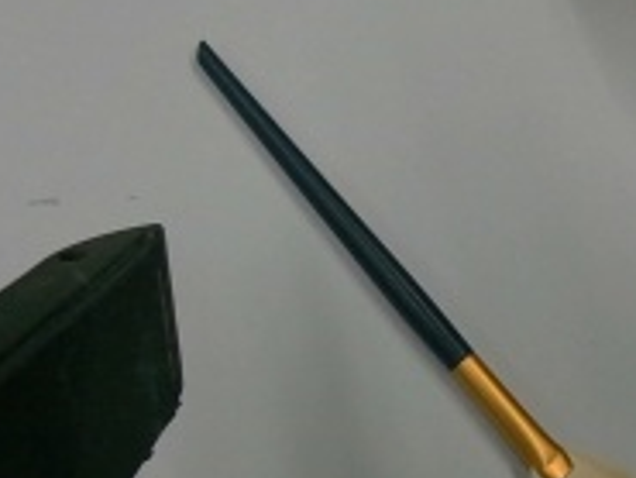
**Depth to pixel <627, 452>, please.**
The depth is 17.3 cm.

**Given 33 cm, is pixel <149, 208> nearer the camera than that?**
Yes

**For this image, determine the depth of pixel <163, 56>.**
About 21.0 cm.

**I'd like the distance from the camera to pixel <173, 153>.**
It's 19.9 cm away.

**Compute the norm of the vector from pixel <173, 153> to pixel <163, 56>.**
Estimated: 3.0 cm.

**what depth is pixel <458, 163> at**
Depth: 20.1 cm.

